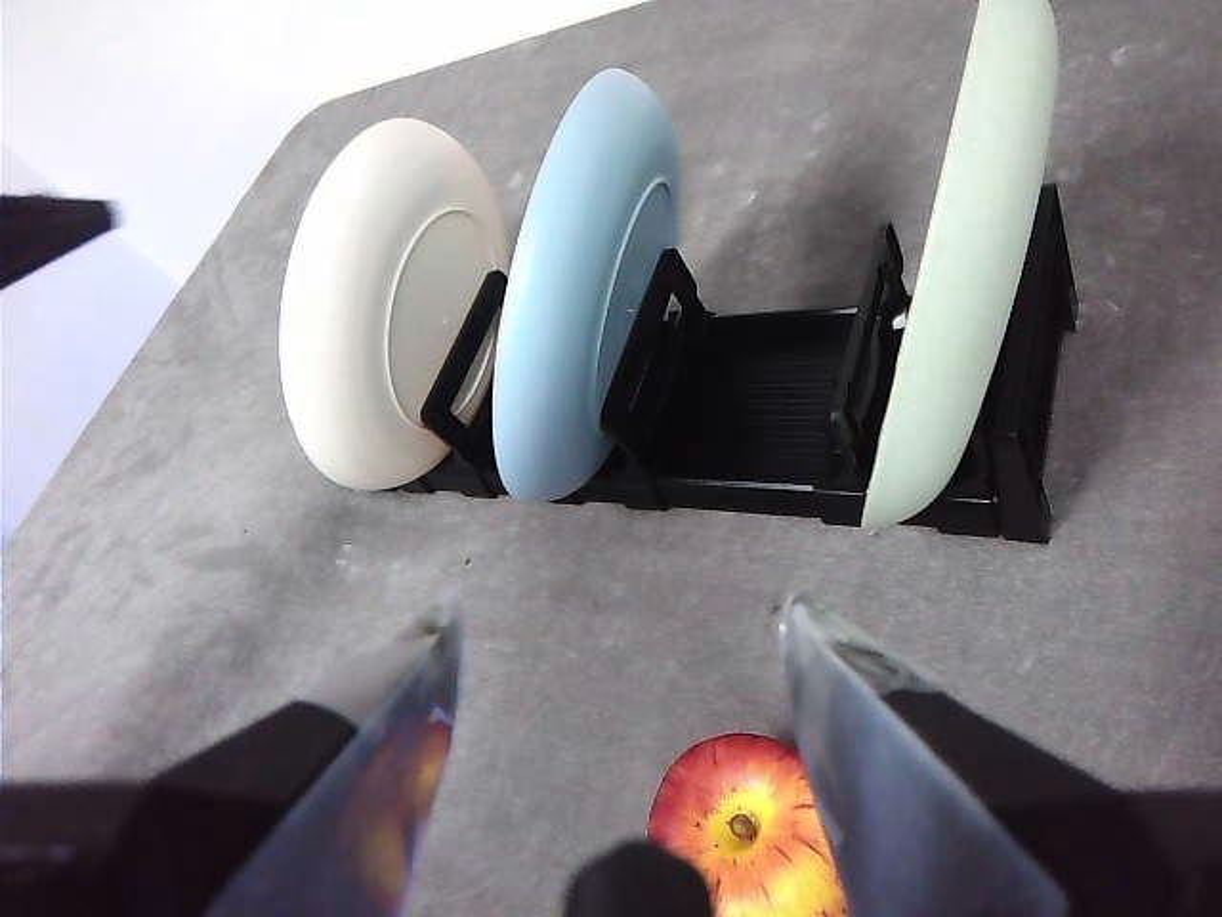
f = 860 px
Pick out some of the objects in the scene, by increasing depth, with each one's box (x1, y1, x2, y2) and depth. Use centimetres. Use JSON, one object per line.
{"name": "white plate", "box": [863, 0, 1058, 527], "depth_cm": 22.8}
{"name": "red yellow apple", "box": [647, 734, 848, 917], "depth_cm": 28.8}
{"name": "light blue plate", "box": [493, 69, 678, 501], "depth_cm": 32.6}
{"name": "white plate", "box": [279, 118, 508, 489], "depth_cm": 42.9}
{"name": "black dish rack", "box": [403, 185, 1077, 543], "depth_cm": 44.3}

